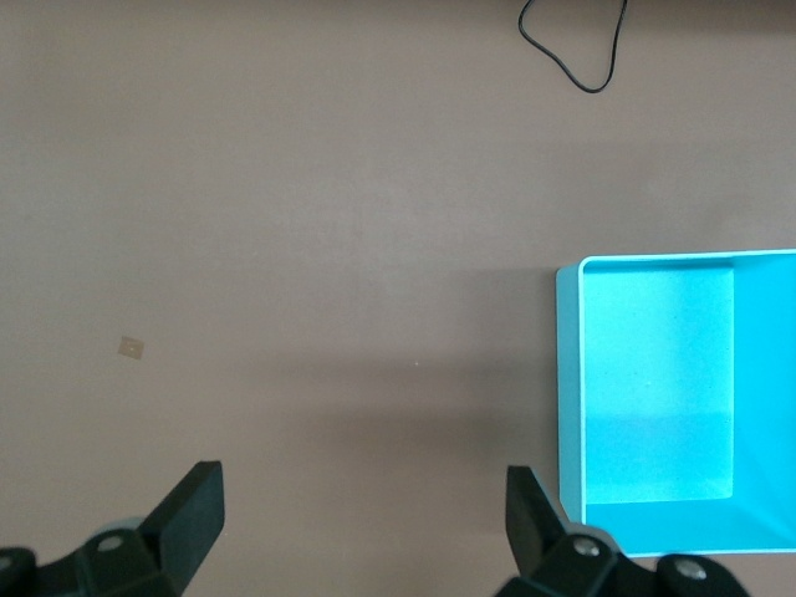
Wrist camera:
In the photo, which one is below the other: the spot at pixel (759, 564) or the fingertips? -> The spot at pixel (759, 564).
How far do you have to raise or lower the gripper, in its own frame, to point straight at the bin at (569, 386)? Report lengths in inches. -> Down by 3.2 in.
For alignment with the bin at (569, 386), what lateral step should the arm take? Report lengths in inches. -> Right by 8.1 in.
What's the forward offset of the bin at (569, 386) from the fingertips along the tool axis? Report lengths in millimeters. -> 375 mm.
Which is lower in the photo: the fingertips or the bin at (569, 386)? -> The fingertips.
